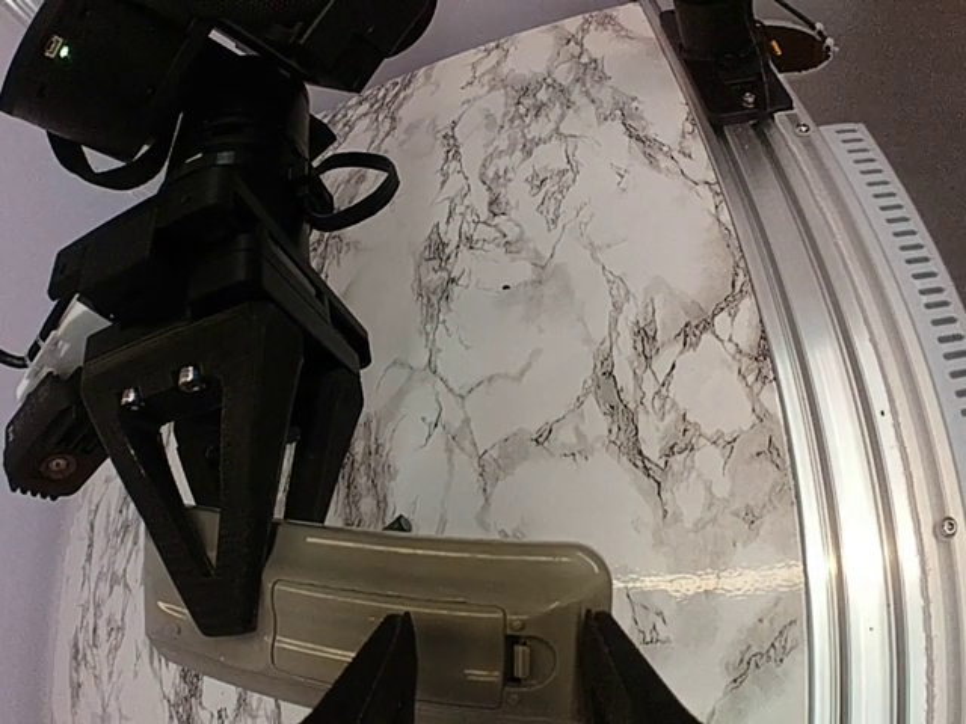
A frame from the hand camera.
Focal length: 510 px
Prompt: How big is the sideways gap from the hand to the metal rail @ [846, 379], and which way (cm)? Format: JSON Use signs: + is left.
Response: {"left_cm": -17.9}

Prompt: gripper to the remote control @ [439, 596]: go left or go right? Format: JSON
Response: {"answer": "left"}

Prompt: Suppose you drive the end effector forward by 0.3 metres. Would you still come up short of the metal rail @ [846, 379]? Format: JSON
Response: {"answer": false}

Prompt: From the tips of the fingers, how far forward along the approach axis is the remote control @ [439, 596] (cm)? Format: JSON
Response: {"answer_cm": 0.9}

